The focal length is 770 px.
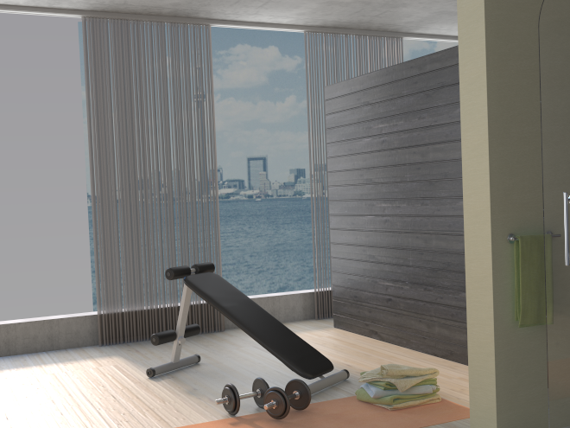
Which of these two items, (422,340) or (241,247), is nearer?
(422,340)

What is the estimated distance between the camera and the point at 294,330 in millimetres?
6765

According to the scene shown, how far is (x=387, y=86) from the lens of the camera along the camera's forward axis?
19.2 feet

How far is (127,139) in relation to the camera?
6551mm

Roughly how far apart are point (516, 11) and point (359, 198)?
2902mm

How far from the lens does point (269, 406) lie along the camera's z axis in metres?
4.00

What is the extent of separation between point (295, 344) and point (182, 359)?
3.33 feet

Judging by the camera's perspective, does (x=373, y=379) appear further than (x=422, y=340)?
No

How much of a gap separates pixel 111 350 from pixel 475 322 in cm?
352

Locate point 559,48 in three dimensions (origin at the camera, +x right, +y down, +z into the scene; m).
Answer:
(1.13, -0.68, 3.13)

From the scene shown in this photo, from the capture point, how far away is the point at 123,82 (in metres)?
6.52

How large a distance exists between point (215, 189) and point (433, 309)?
237cm

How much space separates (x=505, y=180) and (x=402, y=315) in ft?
8.07

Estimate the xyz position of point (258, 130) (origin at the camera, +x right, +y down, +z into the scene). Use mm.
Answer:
(-1233, -3936, 36172)

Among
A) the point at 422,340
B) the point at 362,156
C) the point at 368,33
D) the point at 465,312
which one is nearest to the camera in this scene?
the point at 465,312

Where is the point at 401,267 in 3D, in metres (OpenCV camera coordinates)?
(0.89, 0.41, 5.81)

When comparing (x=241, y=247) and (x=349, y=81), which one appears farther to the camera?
(x=241, y=247)

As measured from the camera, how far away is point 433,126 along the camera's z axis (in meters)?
5.36

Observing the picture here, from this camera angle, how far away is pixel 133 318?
6.55 metres

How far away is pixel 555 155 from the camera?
3169 millimetres

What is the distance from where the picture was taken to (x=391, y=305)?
5.95 meters

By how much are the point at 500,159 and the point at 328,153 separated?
330cm

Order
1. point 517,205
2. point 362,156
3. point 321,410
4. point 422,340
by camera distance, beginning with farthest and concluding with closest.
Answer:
point 362,156, point 422,340, point 321,410, point 517,205
